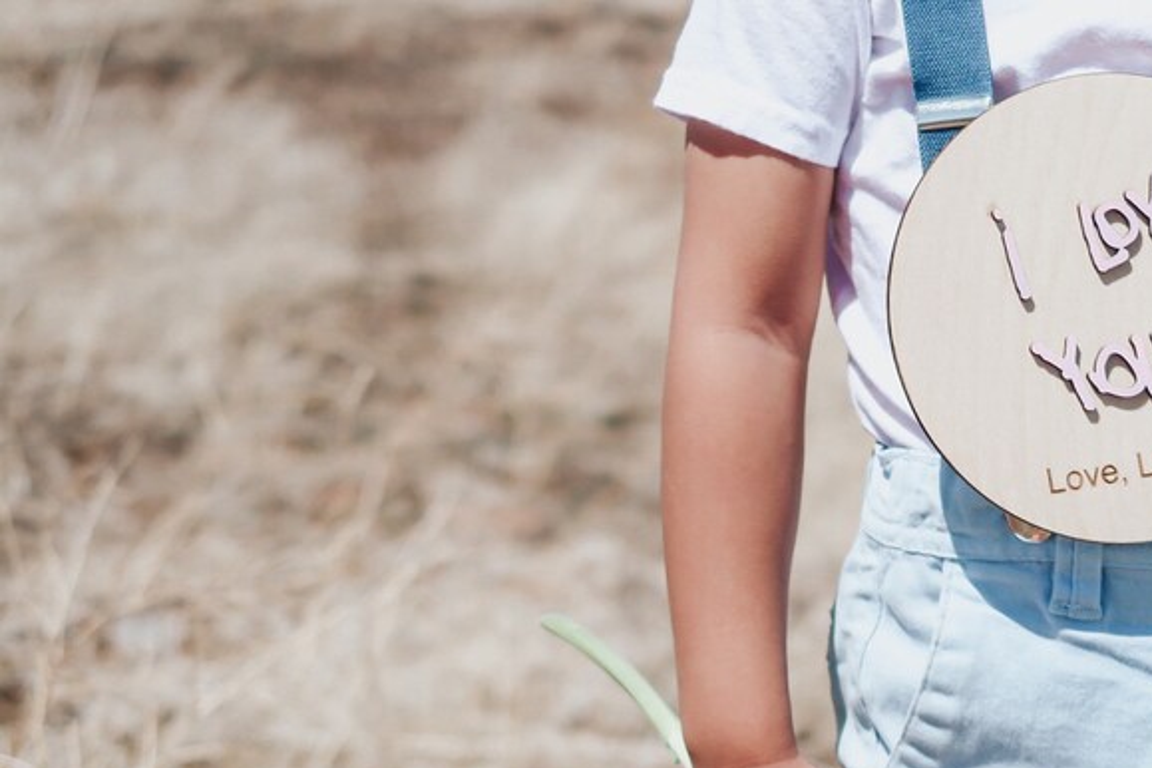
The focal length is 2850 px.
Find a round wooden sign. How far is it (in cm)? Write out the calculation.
Location: (1097, 305)
Edges: (1093, 74), (1105, 540)
Span in the image = sqrt((1105 - 1093)**2 + (540 - 74)**2) = 466 px
Actual span ~ 17.6 cm
Depth = focal length * actual span / span in the image = 2850 * 17.6 / 466 = 107.6 cm
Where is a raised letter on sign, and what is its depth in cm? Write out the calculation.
Location: (1011, 257)
Edges: (997, 209), (1025, 301)
Span in the image = sqrt((1025 - 997)**2 + (301 - 209)**2) = 96 px
Actual span ~ 3.6 cm
Depth = focal length * actual span / span in the image = 2850 * 3.6 / 96 = 106.9 cm
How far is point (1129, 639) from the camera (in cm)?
110.1
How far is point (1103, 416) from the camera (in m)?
1.082
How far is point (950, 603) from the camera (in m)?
1.111
